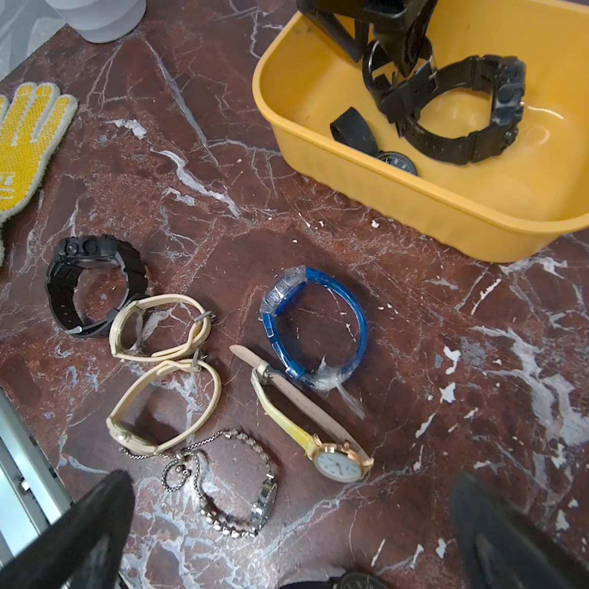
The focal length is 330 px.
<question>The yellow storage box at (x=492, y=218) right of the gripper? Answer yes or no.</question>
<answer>Yes</answer>
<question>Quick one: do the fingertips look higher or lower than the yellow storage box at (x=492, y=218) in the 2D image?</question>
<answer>Lower</answer>
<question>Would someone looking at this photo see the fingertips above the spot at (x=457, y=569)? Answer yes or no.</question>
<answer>Yes</answer>
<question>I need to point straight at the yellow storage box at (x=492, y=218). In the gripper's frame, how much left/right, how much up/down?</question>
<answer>Right by 4.3 inches, up by 1.7 inches</answer>
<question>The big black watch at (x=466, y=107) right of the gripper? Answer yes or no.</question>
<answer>Yes</answer>
